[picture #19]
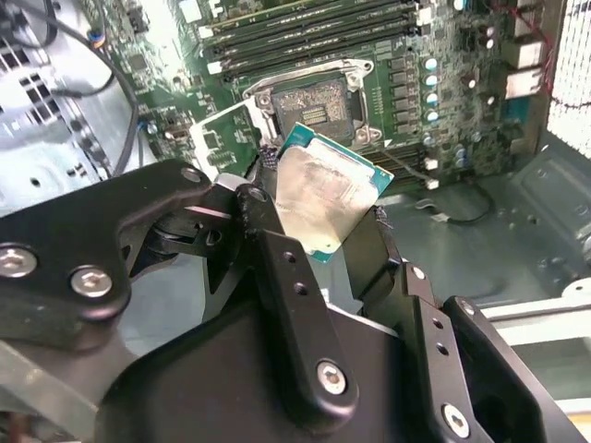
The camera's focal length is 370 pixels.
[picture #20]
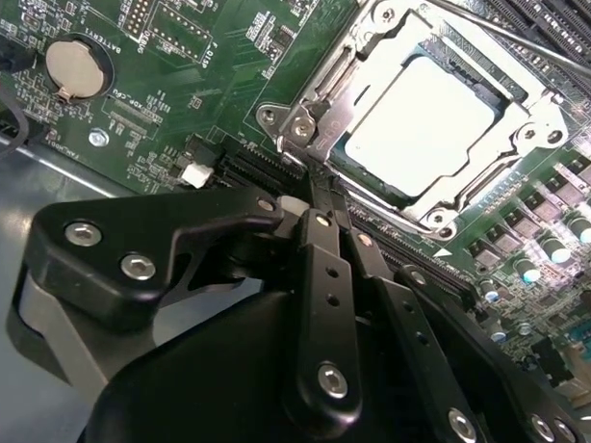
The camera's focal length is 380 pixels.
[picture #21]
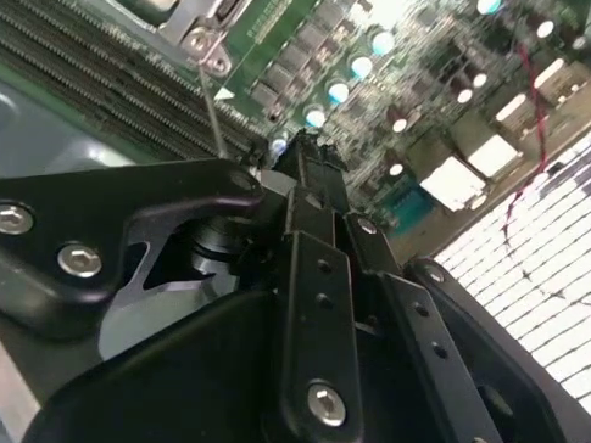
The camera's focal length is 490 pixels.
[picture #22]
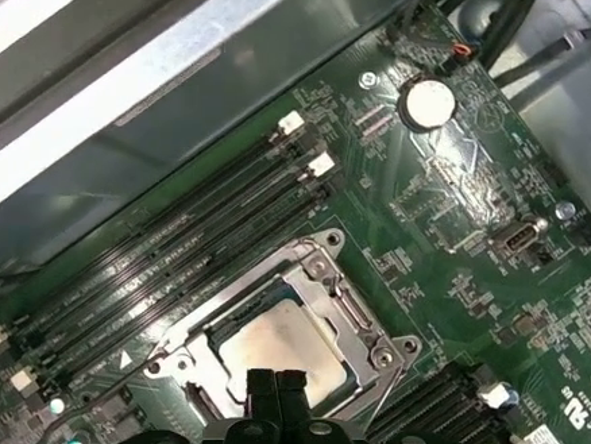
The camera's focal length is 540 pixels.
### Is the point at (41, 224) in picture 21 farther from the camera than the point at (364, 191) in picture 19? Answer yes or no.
No

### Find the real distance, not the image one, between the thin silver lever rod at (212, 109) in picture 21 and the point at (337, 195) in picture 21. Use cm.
9.4

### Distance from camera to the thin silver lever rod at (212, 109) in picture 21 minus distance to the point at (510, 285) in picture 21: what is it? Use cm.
3.4

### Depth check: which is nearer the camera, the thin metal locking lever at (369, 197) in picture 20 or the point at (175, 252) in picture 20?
point at (175, 252) in picture 20

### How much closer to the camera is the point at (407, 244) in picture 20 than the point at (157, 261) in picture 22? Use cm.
4.8

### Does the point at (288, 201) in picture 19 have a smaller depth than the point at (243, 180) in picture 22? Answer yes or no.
Yes

